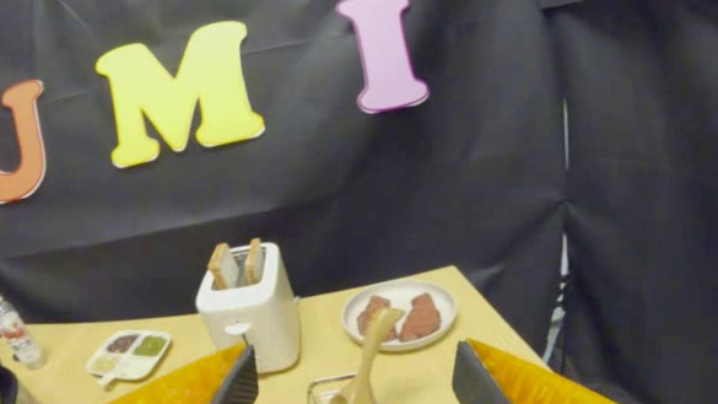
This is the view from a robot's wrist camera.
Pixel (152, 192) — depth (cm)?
80.3 cm.
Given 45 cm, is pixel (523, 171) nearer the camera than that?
No.
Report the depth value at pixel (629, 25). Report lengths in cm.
63.1 cm.
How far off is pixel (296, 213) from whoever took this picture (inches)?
34.6 in.
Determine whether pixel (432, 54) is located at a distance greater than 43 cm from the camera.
Yes.
